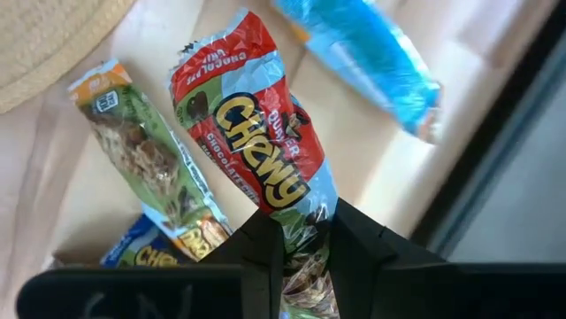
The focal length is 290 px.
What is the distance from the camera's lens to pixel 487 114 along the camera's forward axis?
189mm

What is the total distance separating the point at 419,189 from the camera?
0.646 ft

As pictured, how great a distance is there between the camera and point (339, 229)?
0.271 ft

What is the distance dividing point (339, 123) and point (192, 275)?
148mm

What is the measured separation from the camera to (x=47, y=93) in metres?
0.136

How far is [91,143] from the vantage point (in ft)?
0.481

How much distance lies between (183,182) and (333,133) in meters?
0.089

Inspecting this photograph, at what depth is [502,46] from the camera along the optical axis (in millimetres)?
176

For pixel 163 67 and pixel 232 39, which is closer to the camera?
pixel 232 39

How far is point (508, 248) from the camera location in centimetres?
23.2

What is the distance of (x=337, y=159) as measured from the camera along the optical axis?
7.01 inches

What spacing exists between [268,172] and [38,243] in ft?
0.522

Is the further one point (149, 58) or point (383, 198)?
point (383, 198)

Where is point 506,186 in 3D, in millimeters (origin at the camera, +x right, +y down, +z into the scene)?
(167, 21, 212)

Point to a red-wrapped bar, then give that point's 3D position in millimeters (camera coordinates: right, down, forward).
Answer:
(256,133), at (-6, -6, 75)

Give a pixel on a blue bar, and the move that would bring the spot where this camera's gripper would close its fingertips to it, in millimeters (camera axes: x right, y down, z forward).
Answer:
[368, 58], offset (31, -66, 28)

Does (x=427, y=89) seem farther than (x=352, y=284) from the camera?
Yes

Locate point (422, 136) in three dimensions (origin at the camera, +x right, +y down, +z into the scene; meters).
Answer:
(0.079, -0.011, 0.160)

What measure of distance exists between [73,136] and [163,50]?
0.206 ft

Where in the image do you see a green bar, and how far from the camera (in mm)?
[141, 168], 131 mm
